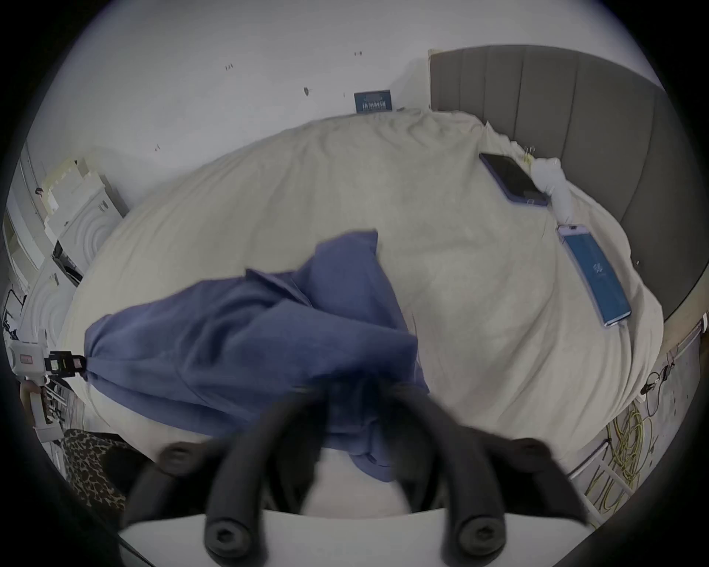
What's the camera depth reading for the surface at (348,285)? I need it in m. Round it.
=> 0.19 m
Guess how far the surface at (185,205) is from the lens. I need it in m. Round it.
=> 0.43 m
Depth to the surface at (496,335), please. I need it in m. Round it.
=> 0.15 m
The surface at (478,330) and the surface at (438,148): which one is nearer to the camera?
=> the surface at (478,330)
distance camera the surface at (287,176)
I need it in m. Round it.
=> 0.37 m
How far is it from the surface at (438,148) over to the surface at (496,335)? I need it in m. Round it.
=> 0.38 m
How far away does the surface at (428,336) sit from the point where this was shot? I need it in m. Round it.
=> 0.16 m
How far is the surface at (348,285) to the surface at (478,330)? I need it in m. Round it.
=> 0.12 m
